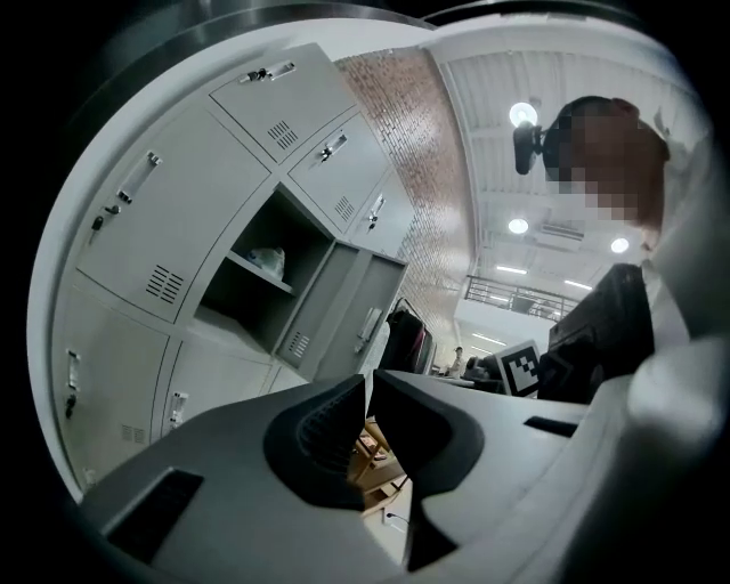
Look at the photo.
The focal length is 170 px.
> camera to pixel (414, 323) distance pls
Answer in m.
About 1.331 m.
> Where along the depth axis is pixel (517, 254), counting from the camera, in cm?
About 435.8 cm.
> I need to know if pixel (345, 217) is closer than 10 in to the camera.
No.
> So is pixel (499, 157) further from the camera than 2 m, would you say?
Yes.
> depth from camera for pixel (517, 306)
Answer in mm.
About 3933 mm.
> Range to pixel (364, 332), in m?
About 0.452 m.
